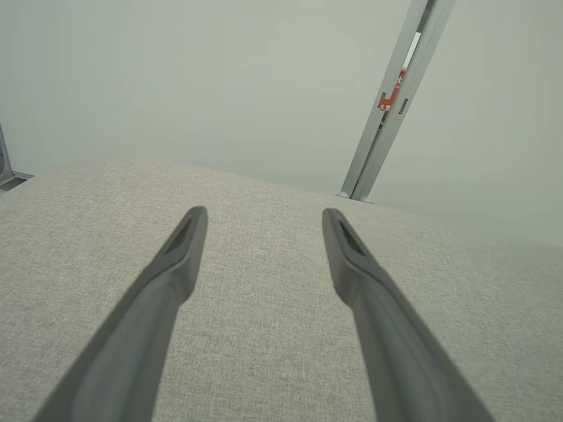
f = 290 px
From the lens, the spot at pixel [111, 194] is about 32.1 centimetres away.
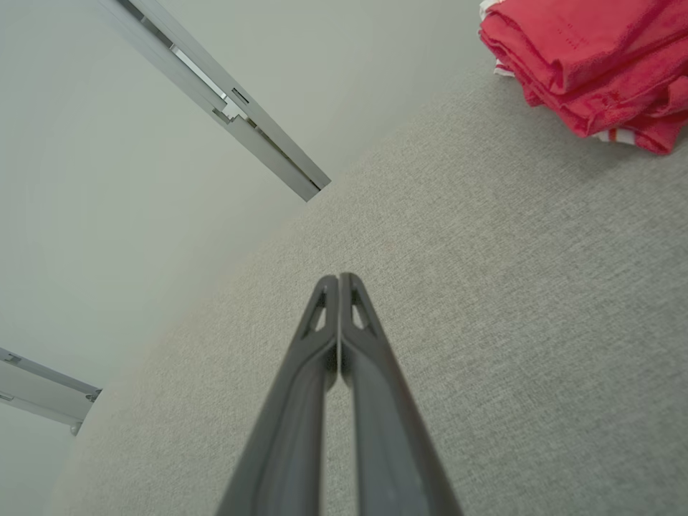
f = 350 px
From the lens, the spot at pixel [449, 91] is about 36.8 centimetres away.
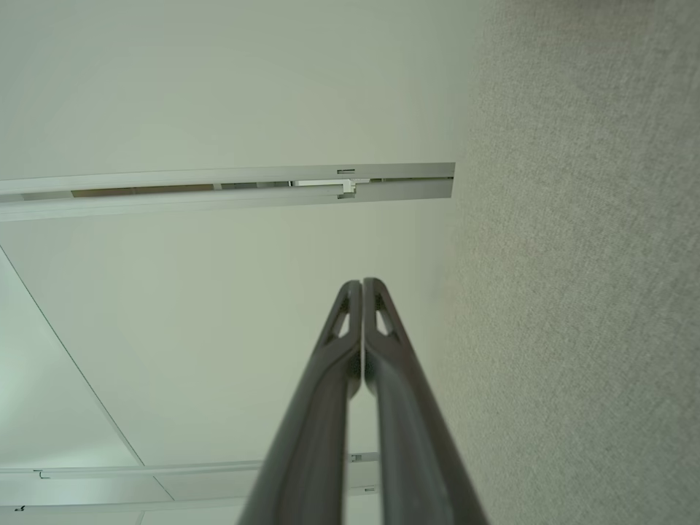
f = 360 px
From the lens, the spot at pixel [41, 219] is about 74.3 centimetres away.
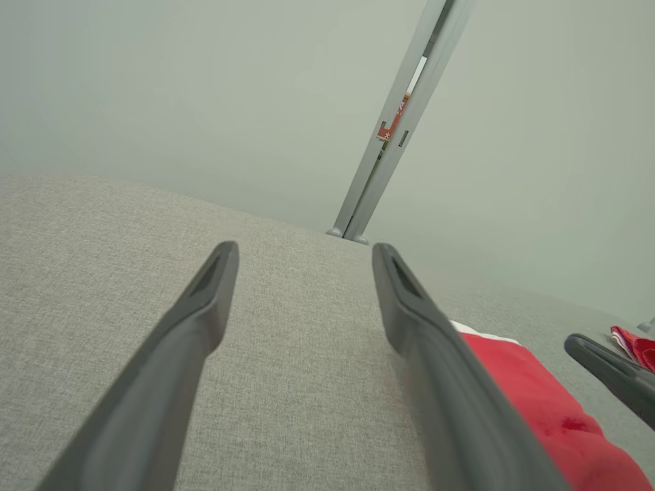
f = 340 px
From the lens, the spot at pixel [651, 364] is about 44.5 centimetres away.
